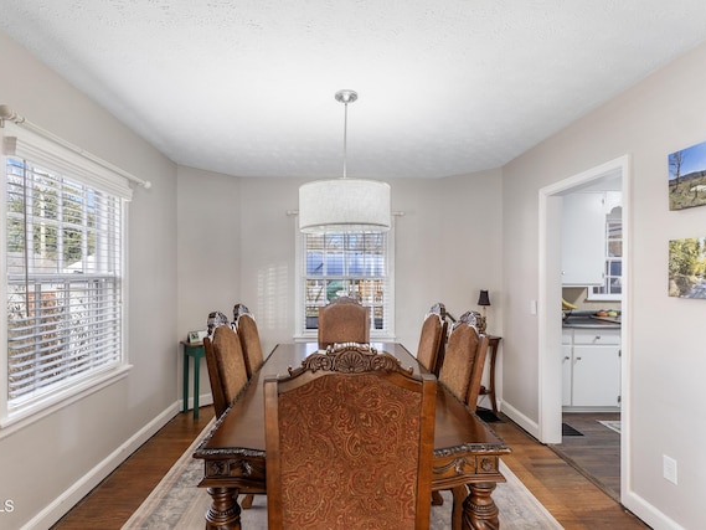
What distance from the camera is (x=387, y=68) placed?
2.21 metres

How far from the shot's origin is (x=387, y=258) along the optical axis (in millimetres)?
4774

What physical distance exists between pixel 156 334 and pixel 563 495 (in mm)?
3436

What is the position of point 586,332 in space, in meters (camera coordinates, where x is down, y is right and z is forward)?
(0.66, 2.28, 3.96)

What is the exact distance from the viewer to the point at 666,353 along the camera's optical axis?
7.21 ft

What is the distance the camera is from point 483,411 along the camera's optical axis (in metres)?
4.19

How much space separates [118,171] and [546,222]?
343 cm

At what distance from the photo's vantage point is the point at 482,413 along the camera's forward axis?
4.11m

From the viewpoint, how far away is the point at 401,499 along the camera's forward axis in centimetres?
125

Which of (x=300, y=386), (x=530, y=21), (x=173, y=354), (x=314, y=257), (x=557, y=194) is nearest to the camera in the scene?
(x=300, y=386)

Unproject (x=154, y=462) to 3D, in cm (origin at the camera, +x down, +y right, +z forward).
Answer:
(147, -149, 296)

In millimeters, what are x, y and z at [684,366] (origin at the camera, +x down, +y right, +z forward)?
(521, 1696, 2081)

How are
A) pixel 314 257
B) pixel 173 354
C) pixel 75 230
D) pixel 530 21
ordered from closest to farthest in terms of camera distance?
pixel 530 21 → pixel 75 230 → pixel 173 354 → pixel 314 257

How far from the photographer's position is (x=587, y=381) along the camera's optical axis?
3.96 metres

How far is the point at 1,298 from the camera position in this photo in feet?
6.07

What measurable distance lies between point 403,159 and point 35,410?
3.41m

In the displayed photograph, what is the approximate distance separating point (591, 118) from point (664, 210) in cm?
95

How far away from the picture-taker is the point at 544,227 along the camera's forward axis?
3477 millimetres

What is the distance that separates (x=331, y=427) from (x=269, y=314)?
142 inches

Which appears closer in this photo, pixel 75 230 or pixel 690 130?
pixel 690 130

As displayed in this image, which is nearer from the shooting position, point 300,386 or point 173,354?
point 300,386

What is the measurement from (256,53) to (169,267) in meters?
2.60

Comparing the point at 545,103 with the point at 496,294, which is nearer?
the point at 545,103
